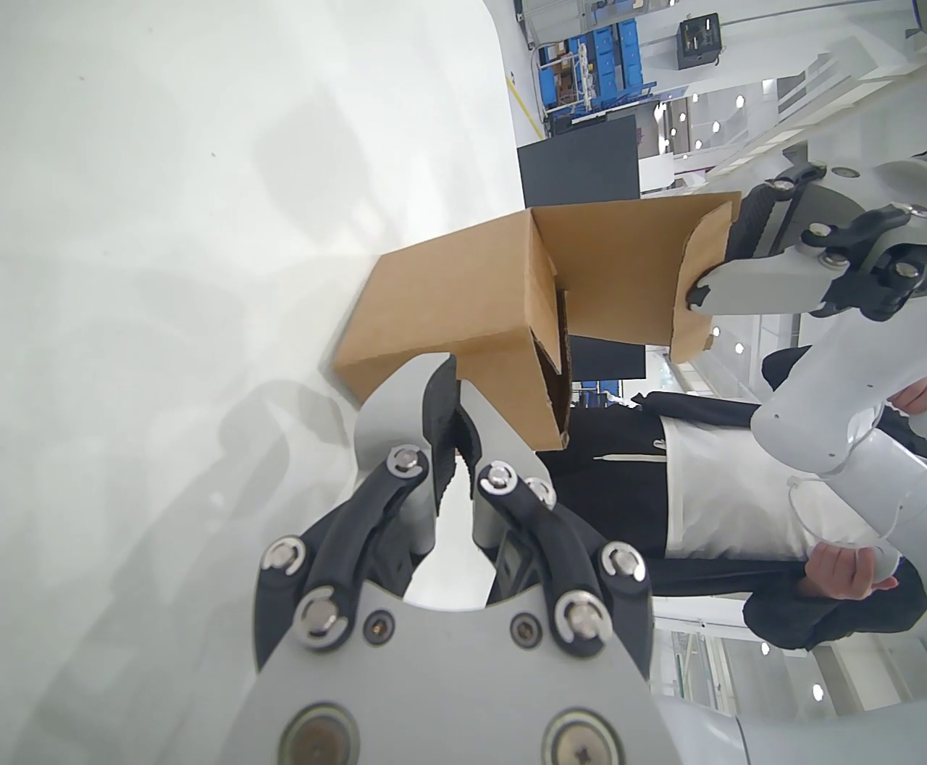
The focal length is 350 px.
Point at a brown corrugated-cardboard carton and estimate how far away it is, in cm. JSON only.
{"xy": [497, 293], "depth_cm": 14.6}
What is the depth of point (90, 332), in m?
0.08
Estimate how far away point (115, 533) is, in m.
0.08
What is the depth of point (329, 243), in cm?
16.2
